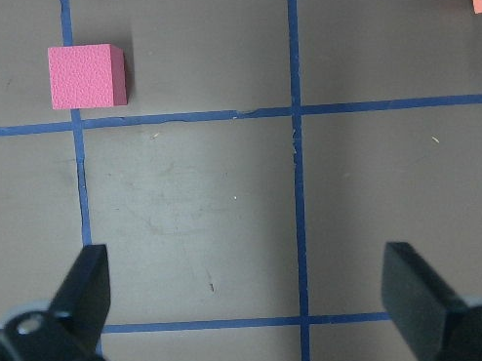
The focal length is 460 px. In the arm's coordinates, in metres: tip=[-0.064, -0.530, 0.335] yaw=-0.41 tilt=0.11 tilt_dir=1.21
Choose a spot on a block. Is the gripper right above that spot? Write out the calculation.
Block: pixel (86, 73)
Going straight down, the gripper lands at: (232, 145)
Gap right in the picture ≈ -0.138 m
Gap up in the picture ≈ 0.075 m
Picture right, in the arm's axes = (cos(yaw), sin(yaw)) = (cos(-0.41), sin(-0.41)) = (0.917, -0.399)
Picture up, in the arm's axes = (-sin(yaw), cos(yaw)) = (0.399, 0.917)
Move = gap right × picture right + gap up × picture up = -0.138 × (0.917, -0.399) + 0.075 × (0.399, 0.917) = (-0.097, 0.124) m
Goal = tip + move = (-0.064, -0.530) + (-0.097, 0.124) = (-0.161, -0.406) m
Distance to move = √((-0.097)² + 0.124²) = 0.157 m
Lined up (within 0.02 m)? 0.157 ≥ 0.02, so no
